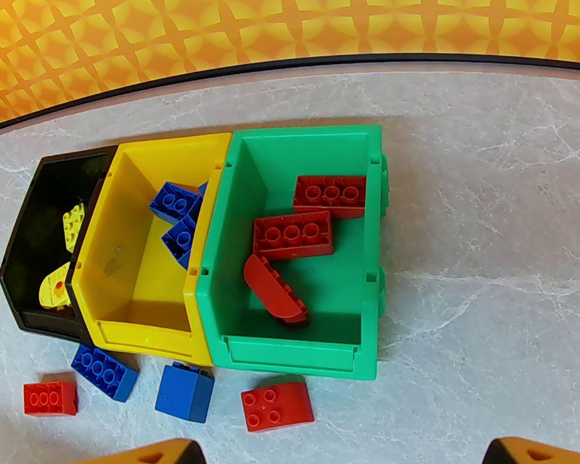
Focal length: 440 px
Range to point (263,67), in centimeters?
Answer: 51.8 centimeters.
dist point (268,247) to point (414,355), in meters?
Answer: 0.147 meters.
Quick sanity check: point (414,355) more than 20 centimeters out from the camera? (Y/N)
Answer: Y.
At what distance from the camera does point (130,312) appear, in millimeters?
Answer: 383 millimeters.
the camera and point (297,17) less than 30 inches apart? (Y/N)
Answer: Y.
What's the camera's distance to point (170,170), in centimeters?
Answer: 39.4 centimeters.
